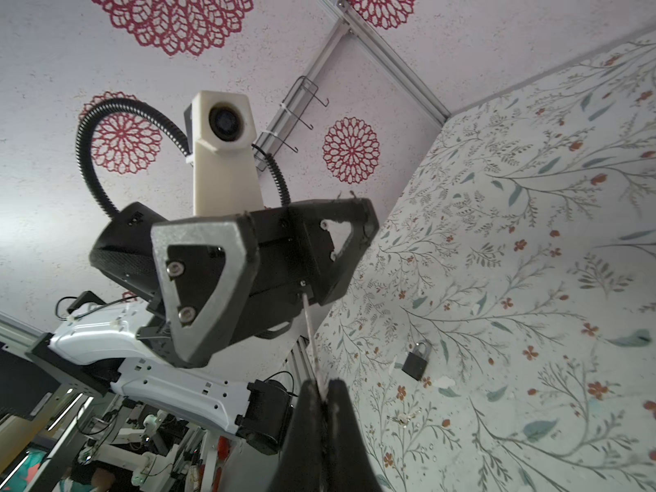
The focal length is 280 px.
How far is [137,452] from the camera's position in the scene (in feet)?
3.728

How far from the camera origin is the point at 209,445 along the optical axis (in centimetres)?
84.0

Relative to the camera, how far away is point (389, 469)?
0.353 metres

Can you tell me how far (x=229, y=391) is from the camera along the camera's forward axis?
44.0cm

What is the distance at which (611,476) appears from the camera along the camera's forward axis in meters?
0.206

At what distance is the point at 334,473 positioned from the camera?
0.060m

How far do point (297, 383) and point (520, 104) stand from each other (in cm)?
72.5

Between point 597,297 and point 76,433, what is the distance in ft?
3.758

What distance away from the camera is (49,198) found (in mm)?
602

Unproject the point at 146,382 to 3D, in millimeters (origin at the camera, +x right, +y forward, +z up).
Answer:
(-270, 411, -190)

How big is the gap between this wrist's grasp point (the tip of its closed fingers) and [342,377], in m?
0.479

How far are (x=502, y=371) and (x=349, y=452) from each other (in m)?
0.313

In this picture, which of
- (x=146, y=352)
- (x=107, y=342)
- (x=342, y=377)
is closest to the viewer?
(x=146, y=352)

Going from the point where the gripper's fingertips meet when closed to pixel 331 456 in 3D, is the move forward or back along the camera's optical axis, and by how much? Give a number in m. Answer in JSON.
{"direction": "back", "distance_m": 0.031}

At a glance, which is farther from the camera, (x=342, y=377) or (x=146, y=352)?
(x=342, y=377)

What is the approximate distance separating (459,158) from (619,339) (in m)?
0.442

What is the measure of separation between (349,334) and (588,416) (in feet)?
1.304

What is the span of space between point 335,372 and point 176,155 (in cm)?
59.2

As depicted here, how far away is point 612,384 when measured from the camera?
229 millimetres

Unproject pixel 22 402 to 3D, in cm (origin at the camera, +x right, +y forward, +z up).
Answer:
(-78.5, 70.7, -37.7)

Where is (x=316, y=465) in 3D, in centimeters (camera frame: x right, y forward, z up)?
(-0.2, 6.2, -4.5)

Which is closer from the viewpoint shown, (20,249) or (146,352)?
(146,352)

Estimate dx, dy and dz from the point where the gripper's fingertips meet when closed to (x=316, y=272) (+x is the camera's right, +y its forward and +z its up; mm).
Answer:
(-5, 73, 34)

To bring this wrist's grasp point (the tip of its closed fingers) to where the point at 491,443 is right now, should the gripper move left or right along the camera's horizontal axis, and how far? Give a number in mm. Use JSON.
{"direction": "right", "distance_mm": 163}

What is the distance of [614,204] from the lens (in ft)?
0.973

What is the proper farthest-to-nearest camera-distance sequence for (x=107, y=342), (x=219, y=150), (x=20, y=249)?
1. (x=20, y=249)
2. (x=107, y=342)
3. (x=219, y=150)
